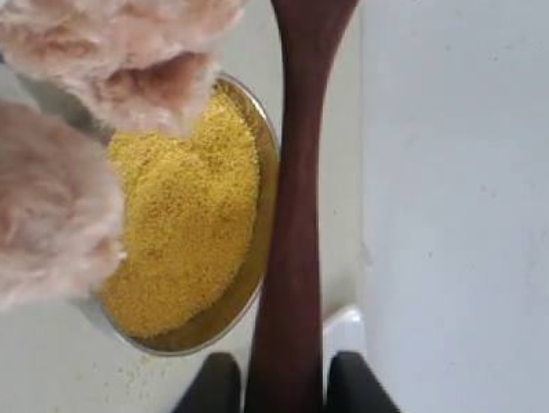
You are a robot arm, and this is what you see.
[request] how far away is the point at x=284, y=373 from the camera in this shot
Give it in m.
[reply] 0.099 metres
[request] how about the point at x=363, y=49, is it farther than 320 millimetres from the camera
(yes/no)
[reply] Yes
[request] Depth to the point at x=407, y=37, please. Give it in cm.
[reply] 54.1 centimetres
